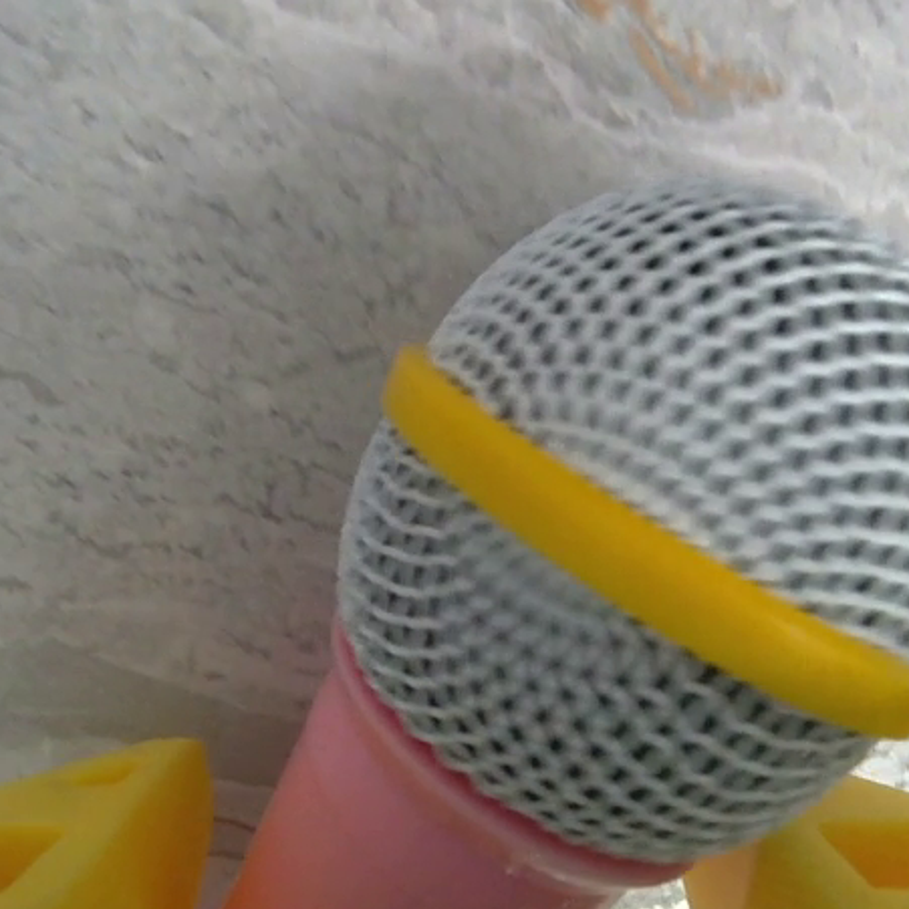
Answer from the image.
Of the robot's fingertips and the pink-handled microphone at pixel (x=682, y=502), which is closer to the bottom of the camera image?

the robot's fingertips

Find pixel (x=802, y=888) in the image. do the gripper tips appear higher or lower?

higher

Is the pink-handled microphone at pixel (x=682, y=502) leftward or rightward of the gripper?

right

